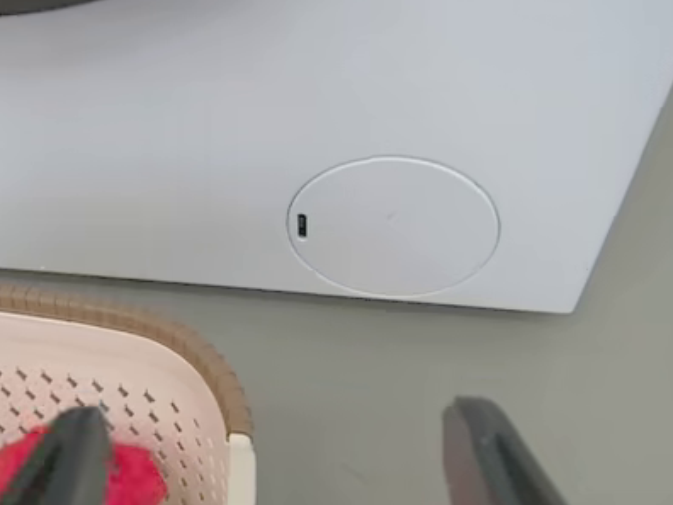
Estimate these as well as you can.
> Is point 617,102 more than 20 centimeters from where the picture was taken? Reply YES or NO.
YES.
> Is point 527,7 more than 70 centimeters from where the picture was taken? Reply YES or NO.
NO.
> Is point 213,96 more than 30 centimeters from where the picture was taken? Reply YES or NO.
YES.
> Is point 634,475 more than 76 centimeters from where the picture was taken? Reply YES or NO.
NO.
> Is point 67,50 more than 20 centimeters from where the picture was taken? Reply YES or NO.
YES.
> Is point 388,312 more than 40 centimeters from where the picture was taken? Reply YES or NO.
YES.
